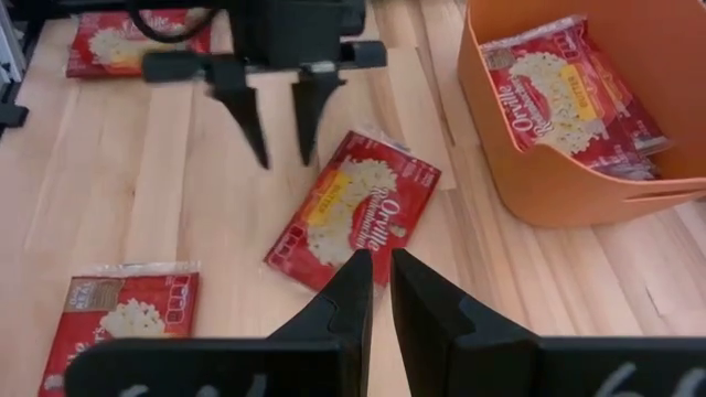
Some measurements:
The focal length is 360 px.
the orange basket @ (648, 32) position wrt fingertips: right by 28.2 cm, up by 8.8 cm, forward by 28.9 cm
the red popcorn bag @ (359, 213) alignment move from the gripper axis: left by 0.3 cm, down by 7.1 cm
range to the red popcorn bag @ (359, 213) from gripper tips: 22.0 cm
